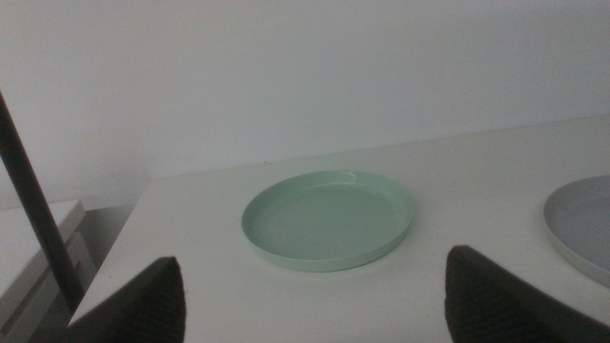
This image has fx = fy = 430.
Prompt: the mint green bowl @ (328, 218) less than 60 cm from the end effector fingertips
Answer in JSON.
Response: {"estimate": true}

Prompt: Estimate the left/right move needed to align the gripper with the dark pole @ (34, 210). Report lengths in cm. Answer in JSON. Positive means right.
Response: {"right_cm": -24.6}

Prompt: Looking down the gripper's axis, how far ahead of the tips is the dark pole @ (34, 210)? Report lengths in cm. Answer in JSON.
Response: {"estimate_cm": 25.2}

